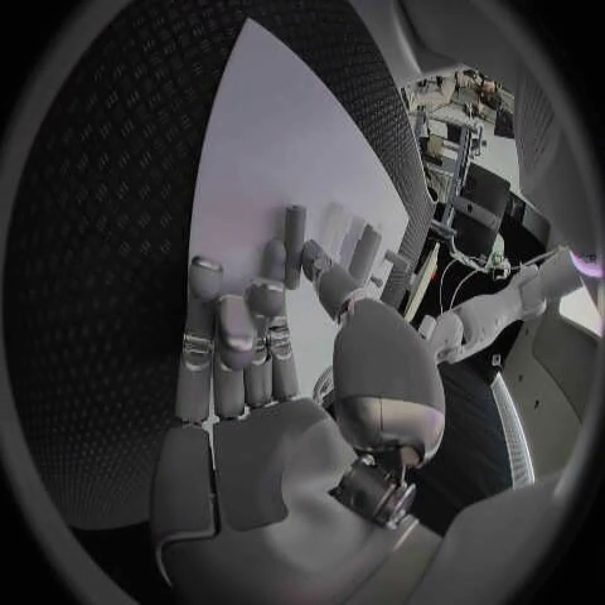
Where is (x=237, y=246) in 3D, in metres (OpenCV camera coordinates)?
(-0.039, -0.029, 0.103)

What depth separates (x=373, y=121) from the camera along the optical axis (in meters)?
0.132

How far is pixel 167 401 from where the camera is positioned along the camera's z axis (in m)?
0.111

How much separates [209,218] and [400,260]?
0.268 metres

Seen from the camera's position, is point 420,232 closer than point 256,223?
No

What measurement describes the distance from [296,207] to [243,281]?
0.056 metres

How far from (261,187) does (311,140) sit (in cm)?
5.0

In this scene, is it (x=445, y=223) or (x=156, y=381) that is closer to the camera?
(x=156, y=381)

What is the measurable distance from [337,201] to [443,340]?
0.395m

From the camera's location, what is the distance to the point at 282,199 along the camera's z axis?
0.360 ft

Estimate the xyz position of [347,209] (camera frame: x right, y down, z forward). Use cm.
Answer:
(4.9, -7.5, 15.9)

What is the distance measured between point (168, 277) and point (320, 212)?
0.402ft

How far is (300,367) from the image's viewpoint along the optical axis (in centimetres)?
23.0

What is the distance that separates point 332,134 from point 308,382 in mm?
273

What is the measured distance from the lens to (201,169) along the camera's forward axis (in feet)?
0.226

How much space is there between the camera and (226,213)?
0.292ft

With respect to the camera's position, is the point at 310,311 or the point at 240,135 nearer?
the point at 240,135

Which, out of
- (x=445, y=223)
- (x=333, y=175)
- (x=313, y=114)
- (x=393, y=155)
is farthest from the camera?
(x=445, y=223)

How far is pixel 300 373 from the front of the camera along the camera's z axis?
23.8cm

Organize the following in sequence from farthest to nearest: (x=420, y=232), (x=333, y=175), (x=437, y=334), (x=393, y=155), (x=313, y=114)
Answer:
(x=420, y=232) → (x=437, y=334) → (x=393, y=155) → (x=333, y=175) → (x=313, y=114)

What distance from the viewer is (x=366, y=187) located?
6.45 inches

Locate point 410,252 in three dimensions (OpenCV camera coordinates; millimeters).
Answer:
(334, -118, 434)

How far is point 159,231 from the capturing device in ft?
0.231
